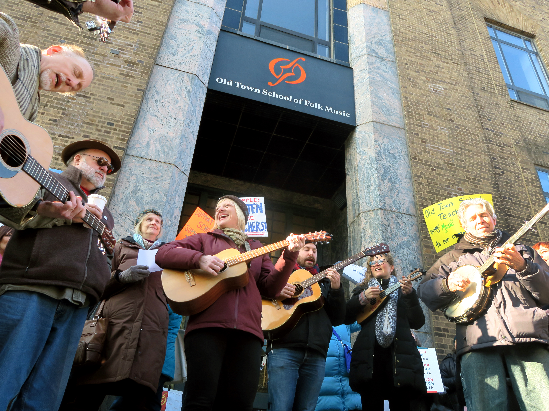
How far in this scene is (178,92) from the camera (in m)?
7.20

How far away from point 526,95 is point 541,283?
9030mm

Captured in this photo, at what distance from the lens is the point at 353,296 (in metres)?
4.41

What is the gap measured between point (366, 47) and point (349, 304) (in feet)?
21.8

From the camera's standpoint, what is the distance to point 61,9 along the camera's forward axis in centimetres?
227

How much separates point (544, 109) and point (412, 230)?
5.48 meters

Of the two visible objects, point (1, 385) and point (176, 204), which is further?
point (176, 204)

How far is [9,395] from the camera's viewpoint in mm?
2255

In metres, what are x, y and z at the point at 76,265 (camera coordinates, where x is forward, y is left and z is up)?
(2.66, 1.25, -0.38)

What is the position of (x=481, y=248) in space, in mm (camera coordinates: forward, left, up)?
(3365, -1690, -351)

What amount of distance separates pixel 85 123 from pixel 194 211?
2888 millimetres

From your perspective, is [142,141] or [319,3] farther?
[319,3]

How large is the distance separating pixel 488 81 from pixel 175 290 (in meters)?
9.55

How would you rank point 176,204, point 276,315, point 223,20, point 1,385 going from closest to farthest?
point 1,385 → point 276,315 → point 176,204 → point 223,20

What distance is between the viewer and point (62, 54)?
264 cm

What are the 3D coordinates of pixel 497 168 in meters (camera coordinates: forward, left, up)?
(8.34, -4.50, 0.74)

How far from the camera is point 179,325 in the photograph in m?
4.06

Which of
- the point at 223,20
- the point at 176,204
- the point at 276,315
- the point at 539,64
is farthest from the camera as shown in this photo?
the point at 539,64

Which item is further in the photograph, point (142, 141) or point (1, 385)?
point (142, 141)

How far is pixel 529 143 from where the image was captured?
8.99 metres

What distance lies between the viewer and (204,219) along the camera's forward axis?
6.15m

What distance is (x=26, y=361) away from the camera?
235 centimetres

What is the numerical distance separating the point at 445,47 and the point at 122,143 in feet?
25.1
